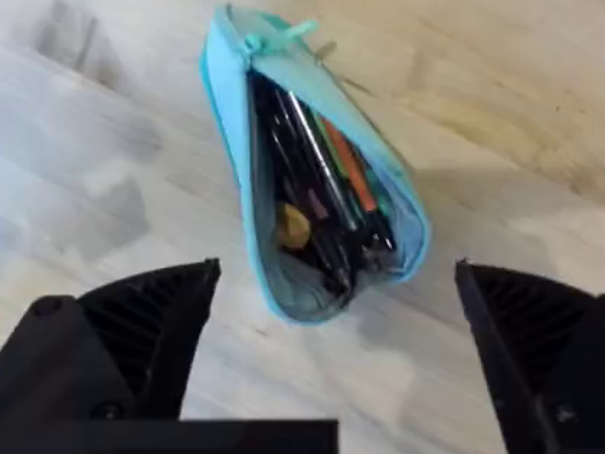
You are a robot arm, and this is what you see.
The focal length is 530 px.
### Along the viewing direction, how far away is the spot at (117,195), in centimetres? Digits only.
44.4

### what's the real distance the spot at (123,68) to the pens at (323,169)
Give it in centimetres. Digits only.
19.1

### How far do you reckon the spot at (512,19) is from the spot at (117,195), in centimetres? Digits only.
34.2

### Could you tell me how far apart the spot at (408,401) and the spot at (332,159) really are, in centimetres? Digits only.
20.3

